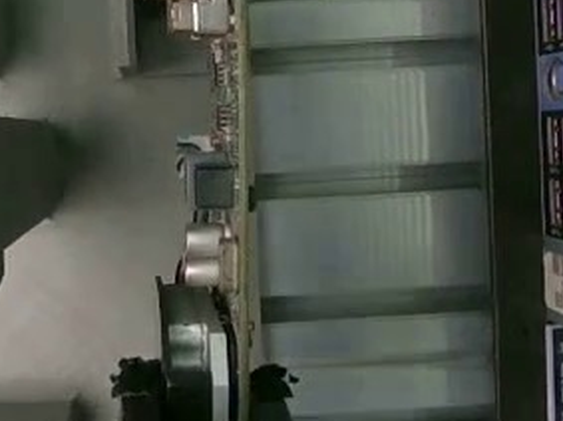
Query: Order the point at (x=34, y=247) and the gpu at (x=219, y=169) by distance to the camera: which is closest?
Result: The gpu at (x=219, y=169) is closer.
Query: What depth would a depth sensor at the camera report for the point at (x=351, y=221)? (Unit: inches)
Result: Approximately 10.1 inches.
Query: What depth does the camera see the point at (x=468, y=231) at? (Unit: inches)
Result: The point at (x=468, y=231) sits about 10.3 inches away.
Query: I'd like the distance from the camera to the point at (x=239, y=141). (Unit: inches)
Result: About 5.7 inches from the camera.
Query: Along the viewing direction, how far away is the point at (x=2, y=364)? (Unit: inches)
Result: Estimated at 9.5 inches.
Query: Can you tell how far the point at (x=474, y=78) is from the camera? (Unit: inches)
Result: 10.1 inches or so.
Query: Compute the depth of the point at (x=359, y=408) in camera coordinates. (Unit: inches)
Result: It's roughly 10.4 inches from the lens.
